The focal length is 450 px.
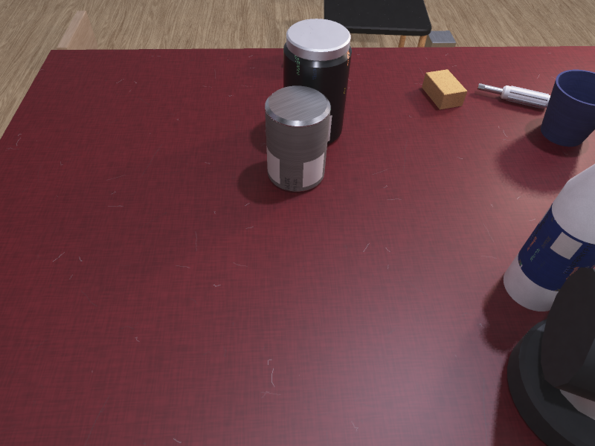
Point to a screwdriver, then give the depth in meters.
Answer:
(519, 95), 0.683 meters

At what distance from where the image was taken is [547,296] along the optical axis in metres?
0.443

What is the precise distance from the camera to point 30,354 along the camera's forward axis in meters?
0.423

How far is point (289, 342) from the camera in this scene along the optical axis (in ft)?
1.432

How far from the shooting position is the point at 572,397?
14.43 inches

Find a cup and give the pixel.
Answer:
[569, 111]

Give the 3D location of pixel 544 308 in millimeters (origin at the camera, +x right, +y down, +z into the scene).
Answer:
(253, 87, 459)

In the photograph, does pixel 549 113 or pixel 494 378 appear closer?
pixel 494 378

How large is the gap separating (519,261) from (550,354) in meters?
0.115

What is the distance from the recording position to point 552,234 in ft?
1.306

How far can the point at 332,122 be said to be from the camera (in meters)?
0.591

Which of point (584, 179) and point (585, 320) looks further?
point (584, 179)

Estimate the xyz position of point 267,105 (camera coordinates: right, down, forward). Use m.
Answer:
(-0.034, -0.132, 0.500)

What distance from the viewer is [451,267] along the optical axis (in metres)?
0.497

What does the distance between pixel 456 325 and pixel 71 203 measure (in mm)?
463

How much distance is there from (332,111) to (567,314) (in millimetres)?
353

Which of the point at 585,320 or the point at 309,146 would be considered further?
the point at 309,146

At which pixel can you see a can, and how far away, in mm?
[297, 137], 494 mm

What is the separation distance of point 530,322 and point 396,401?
0.551 ft

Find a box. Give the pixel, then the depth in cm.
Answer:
(444, 89), 66.9 cm

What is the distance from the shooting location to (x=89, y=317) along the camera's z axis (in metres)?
0.449
